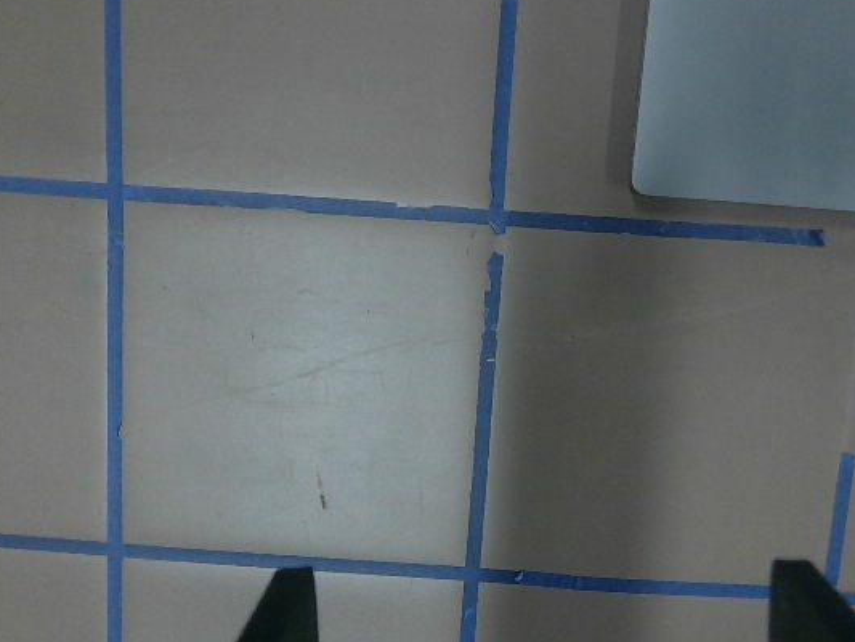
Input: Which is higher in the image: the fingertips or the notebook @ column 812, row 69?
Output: The notebook @ column 812, row 69
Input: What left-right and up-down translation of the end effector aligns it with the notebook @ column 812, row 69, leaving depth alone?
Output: Right: 185 millimeters and up: 170 millimeters
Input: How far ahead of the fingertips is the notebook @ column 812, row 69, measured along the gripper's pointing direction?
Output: 310 millimeters
